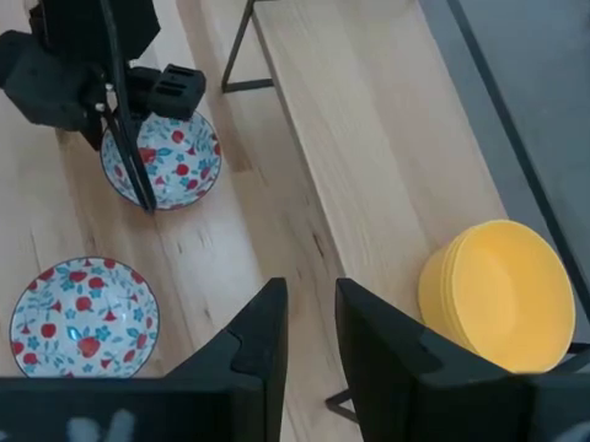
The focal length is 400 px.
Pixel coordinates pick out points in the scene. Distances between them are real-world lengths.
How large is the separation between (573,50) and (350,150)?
2594 millimetres

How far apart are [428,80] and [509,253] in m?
0.194

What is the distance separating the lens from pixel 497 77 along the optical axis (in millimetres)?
2027

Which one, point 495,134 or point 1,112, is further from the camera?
point 495,134

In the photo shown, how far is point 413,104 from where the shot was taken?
1.335ft

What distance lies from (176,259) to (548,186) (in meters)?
2.028

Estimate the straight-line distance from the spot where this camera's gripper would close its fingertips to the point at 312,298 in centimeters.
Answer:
37.4

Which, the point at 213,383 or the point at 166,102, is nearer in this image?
the point at 213,383

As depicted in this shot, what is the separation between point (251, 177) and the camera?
0.486m

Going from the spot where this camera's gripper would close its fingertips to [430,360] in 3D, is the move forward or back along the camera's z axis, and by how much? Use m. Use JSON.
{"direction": "back", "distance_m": 0.046}

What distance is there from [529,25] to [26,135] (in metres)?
2.579

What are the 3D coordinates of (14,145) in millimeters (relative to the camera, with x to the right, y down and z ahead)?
(-296, -80, 400)

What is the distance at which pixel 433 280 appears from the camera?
1.073 feet

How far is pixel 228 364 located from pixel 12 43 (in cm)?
36.8

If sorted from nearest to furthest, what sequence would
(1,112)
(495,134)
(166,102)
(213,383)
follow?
(213,383) < (166,102) < (1,112) < (495,134)

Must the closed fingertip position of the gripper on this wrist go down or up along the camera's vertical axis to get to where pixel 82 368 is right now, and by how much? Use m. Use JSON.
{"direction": "down", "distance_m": 0.118}

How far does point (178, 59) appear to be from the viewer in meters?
0.490

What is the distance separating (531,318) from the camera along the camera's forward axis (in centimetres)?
33.8

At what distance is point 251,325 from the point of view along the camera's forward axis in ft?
0.246

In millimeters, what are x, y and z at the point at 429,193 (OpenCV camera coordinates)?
(127, -26, 386)

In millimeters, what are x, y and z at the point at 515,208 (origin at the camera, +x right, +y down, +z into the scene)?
(988, -58, 1837)

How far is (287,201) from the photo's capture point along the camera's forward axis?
1.623 feet

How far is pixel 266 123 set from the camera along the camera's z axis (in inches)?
20.12

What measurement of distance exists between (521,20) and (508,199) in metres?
1.096

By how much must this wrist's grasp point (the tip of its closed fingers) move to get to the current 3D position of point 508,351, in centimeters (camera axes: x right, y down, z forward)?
(16.1, 8.3, 20.7)

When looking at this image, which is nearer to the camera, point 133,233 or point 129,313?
point 129,313

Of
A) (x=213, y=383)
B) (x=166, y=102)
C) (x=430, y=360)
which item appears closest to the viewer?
(x=213, y=383)
